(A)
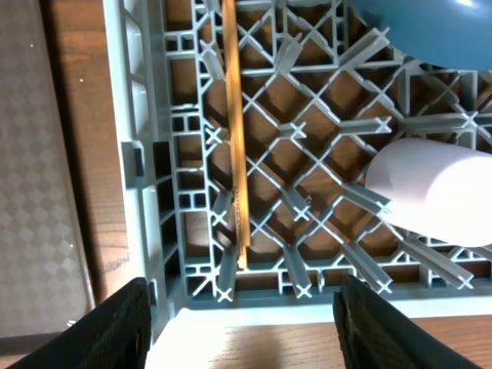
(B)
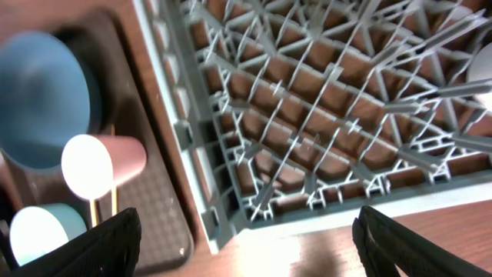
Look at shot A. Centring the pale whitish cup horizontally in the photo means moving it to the left.
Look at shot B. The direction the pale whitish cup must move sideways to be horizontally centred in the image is right.
